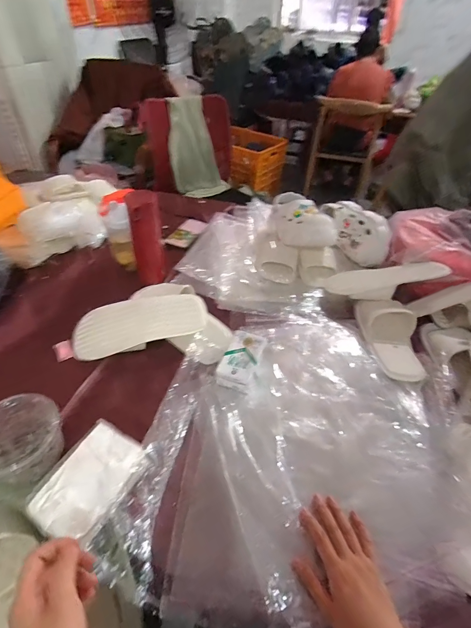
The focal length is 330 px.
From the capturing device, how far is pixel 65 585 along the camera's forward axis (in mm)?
286

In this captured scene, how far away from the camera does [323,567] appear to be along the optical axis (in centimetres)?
40.0

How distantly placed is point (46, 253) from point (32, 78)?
1.162m

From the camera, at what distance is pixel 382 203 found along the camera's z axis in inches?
53.87

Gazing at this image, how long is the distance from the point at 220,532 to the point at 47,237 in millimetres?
819

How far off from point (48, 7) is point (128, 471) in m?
1.939

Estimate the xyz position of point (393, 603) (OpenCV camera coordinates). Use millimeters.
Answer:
(187, 342, 386)

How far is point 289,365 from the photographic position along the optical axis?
615 mm

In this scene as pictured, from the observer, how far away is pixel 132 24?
199.4 centimetres

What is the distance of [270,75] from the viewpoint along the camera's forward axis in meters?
2.160

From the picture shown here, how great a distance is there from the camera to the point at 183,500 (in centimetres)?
45.8

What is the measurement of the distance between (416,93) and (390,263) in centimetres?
190.4

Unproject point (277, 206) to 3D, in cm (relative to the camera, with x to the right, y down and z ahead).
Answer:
(11.1, -28.9, 87.1)

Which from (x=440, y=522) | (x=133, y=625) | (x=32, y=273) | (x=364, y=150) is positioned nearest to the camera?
(x=133, y=625)

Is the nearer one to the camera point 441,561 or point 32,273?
point 441,561

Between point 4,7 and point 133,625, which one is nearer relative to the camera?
point 133,625

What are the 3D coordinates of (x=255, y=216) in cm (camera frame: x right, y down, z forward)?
(5.7, -27.6, 92.5)

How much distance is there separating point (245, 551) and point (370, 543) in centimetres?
16.5

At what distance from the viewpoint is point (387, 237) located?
0.799m

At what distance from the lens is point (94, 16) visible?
194.7 cm

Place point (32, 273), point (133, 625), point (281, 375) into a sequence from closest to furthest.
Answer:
point (133, 625) < point (281, 375) < point (32, 273)

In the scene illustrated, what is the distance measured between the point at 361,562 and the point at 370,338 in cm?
39.5
